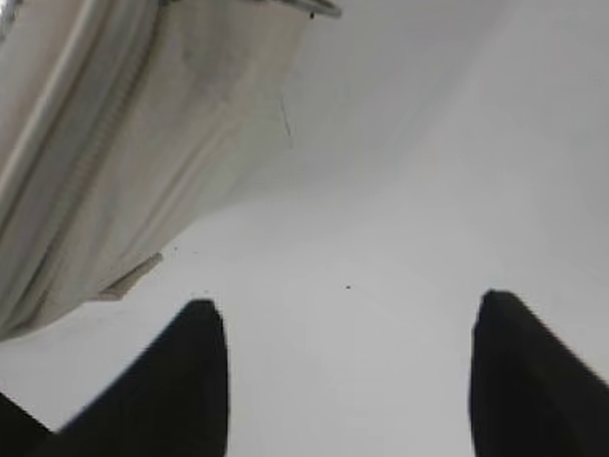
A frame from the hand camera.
The point at (356, 324) is how far from the camera?
Answer:
about 28.2 centimetres
Note to self: check how much farther the point at (435, 63) is from the camera than the point at (154, 403).
Answer:
about 16.0 centimetres
Guess how far the point at (467, 396) is from the lens.
Answer:
about 27.8 centimetres
Is the point at (18, 161) more distant from the camera than 20 centimetres? (yes/no)
Answer:
no
What depth would a depth sensor at the camera report for the point at (561, 332)?
Answer:
about 26.2 centimetres
The point at (502, 52) is how far from the camera?
Answer:
about 24.3 centimetres
What is the direct line distance between the point at (154, 403) and the point at (561, 332)?
Answer:
about 20.2 centimetres
Any idea how far the point at (502, 52) is from the point at (435, 63)?
Answer:
about 2.2 centimetres
